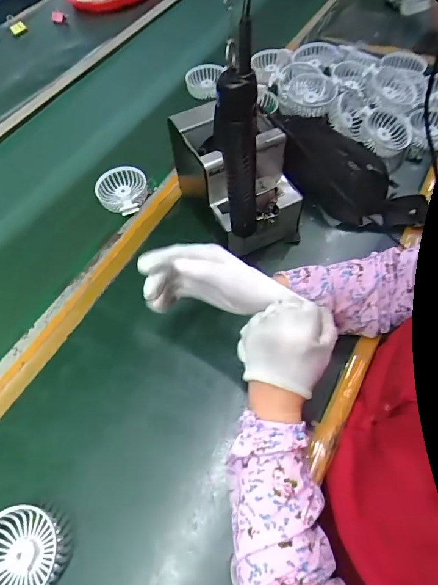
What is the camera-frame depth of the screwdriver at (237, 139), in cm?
39.3
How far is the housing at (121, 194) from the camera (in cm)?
65.3
